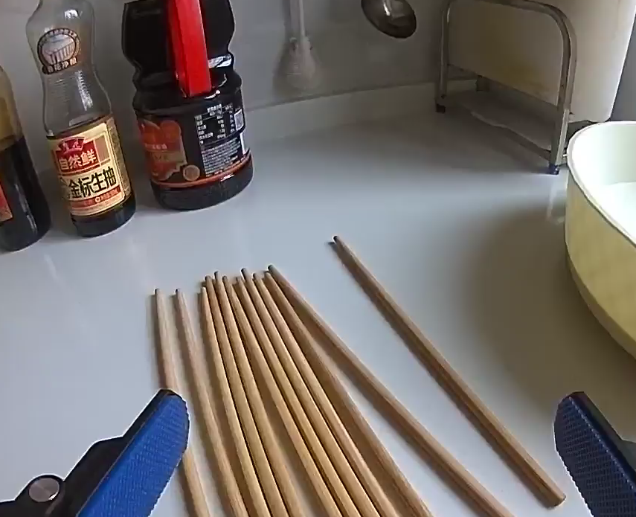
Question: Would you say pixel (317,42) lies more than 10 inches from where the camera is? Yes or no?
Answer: yes

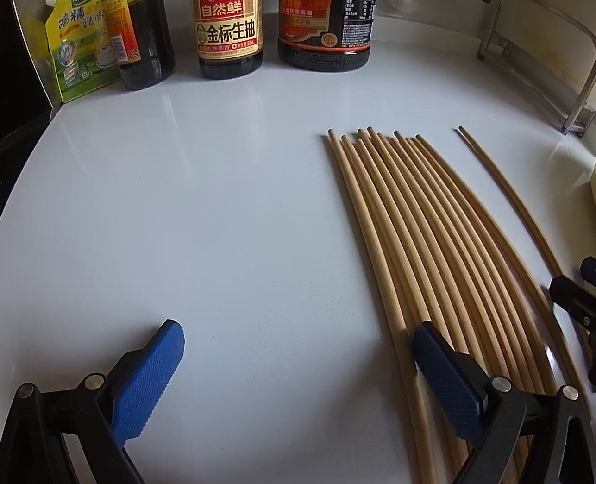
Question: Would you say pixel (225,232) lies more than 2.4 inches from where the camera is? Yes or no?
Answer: yes

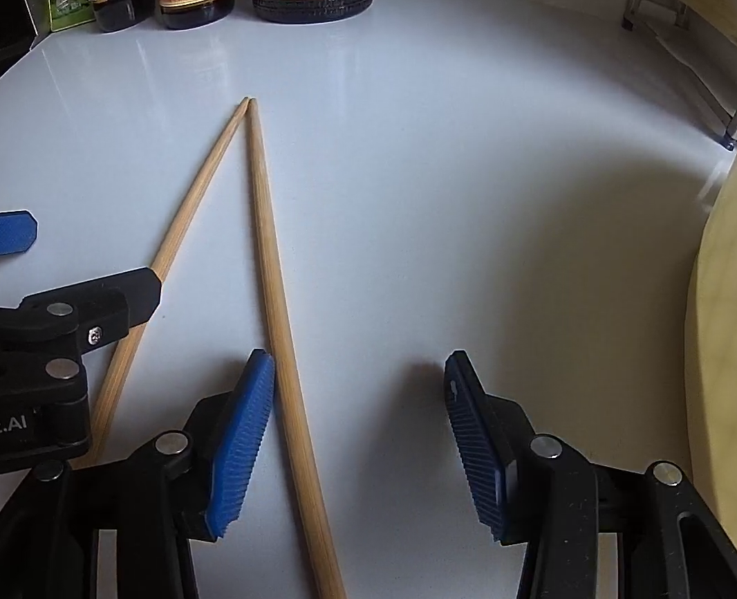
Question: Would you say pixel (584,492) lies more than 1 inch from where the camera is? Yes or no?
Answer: yes

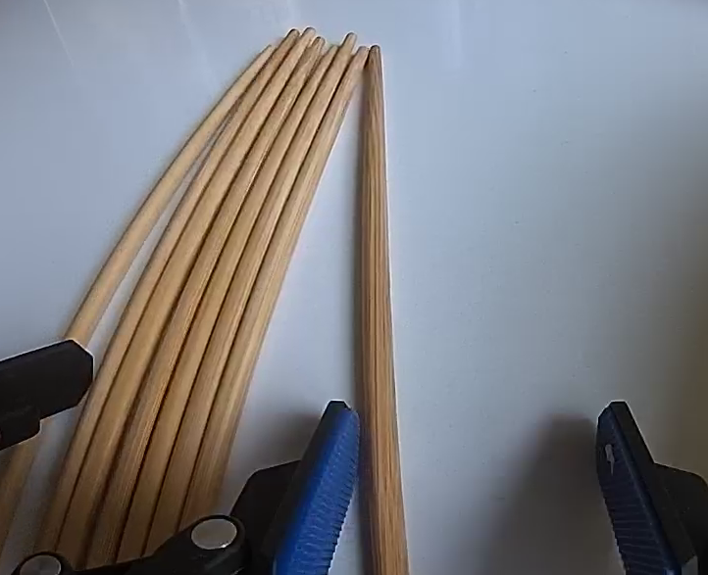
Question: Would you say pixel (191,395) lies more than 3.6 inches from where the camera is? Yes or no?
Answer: yes

